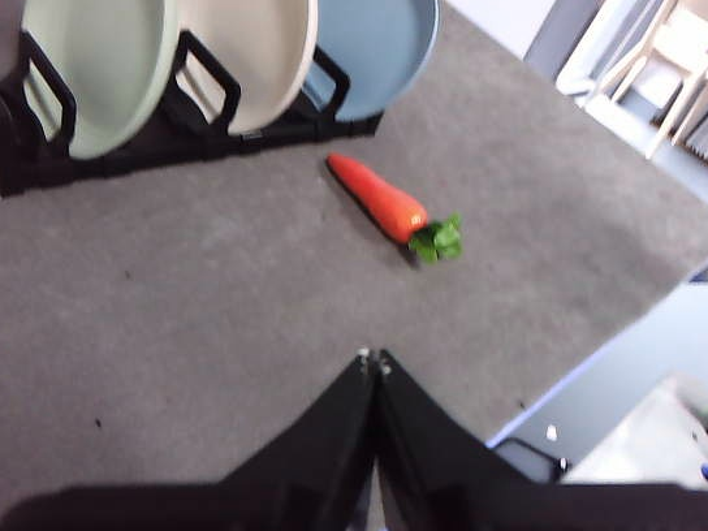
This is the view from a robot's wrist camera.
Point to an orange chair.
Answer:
I can't answer that: there isn't an orange chair in the photo.
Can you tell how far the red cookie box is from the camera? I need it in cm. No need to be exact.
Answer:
The camera can't see the red cookie box from here.
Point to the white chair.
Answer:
(683,22)
